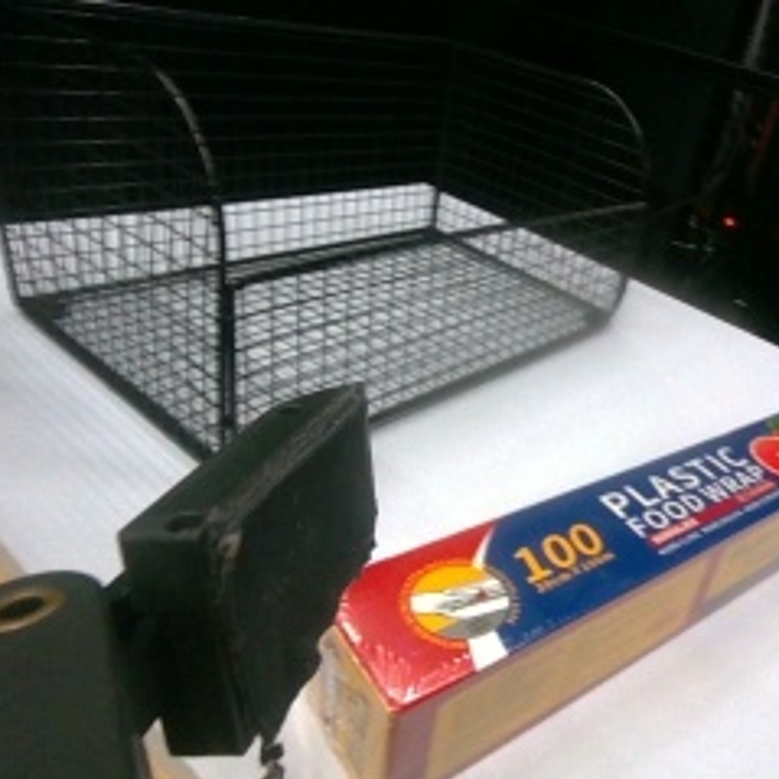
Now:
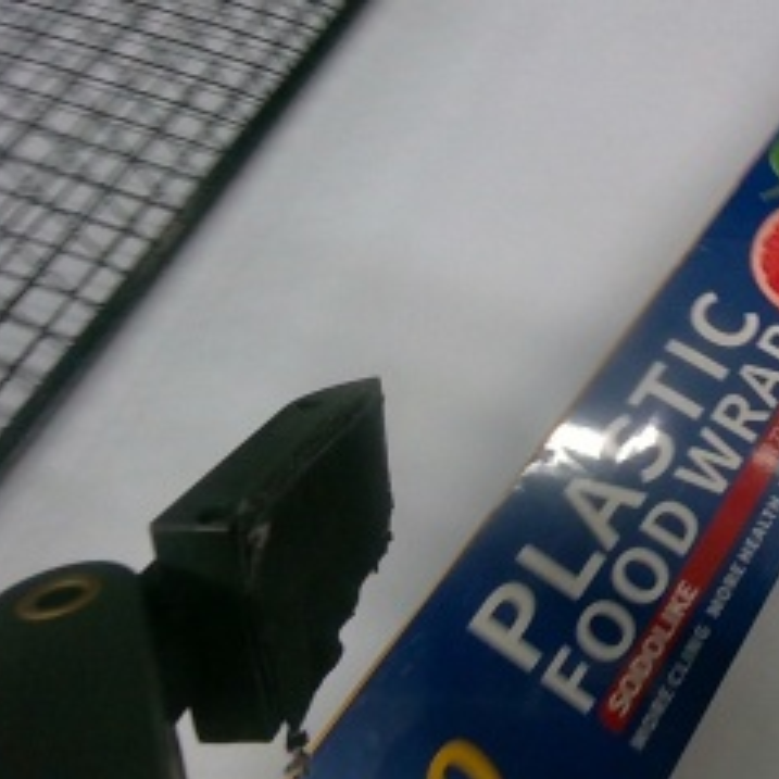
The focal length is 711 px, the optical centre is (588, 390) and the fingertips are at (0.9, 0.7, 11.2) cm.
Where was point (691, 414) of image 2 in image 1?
[710, 476]
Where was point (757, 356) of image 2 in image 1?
[744, 471]
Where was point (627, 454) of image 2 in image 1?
[680, 477]
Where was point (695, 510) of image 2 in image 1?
[704, 502]
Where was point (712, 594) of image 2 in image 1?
[705, 526]
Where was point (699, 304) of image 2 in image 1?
[722, 449]
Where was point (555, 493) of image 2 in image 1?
[642, 477]
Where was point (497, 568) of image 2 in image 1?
[613, 488]
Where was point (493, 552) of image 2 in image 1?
[614, 482]
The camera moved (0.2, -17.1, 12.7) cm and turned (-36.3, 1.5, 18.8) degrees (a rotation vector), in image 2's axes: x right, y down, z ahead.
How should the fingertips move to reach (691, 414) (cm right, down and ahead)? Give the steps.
Match in image 1: (710, 476)
Lens distortion: small
Without the rotation = (710, 476) rotated by (36.3, -1.5, -18.8) degrees = (649, -53)
Disparity in y = -53 − 414 = -467 px
Pixels from centre = -53 − 390 = -443 px
Depth = (focal length × move down − pixels from centre × move ahead) ÷ disparity = (711 × (-17.1) − (-443) × 12.7) ÷ (-467) = (-12158.1 − (-5626.1)) ÷ (-467) = -6532 ÷ (-467) = 14.0 cm
Right of the camera = (x − centre x) × depth ÷ focal length = (691 − 588) × 14.0 ÷ 711 = 2.0 cm
Down from the camera = (y − centre y) × depth ÷ focal length = (414 − 390) × 14.0 ÷ 711 = 0.5 cm
From the fingertips = (right, down, depth) − fingertips = (2.0, 0.5, 14.0) − (0.9, 0.7, 11.2) = (1.1, -0.2, 2.8) cm
If I closed now, would that point be between the fingertips? no
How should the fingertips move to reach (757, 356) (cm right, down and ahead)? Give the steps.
Match in image 1: (744, 471)
Lens distortion: small
Without the rotation = (744, 471) rotated by (36.3, -1.5, -18.8) degrees = (686, -73)
Disparity in y = -73 − 356 = -429 px
Pixels from centre = -73 − 390 = -463 px
Depth = (focal length × move down − pixels from centre × move ahead) ÷ disparity = (711 × (-17.1) − (-463) × 12.7) ÷ (-429) = (-12158.1 − (-5880.1)) ÷ (-429) = -6278 ÷ (-429) = 14.6 cm
Right of the camera = (x − centre x) × depth ÷ focal length = (757 − 588) × 14.6 ÷ 711 = 3.5 cm
Down from the camera = (y − centre y) × depth ÷ focal length = (356 − 390) × 14.6 ÷ 711 = -0.7 cm
From the fingertips = (right, down, depth) − fingertips = (3.5, -0.7, 14.6) − (0.9, 0.7, 11.2) = (2.6, -1.4, 3.4) cm
If I closed now, would that point be between the fingertips? no
